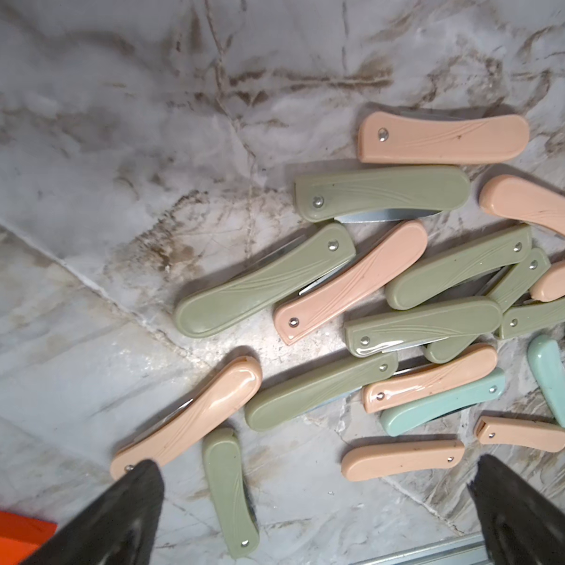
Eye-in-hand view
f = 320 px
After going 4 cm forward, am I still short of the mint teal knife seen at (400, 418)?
yep
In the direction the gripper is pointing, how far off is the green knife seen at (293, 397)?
Approximately 7.8 cm.
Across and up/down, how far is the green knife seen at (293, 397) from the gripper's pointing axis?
It's 1.4 cm left and 4.7 cm down.
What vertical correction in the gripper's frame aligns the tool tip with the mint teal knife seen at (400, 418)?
Move 7.9 cm down.
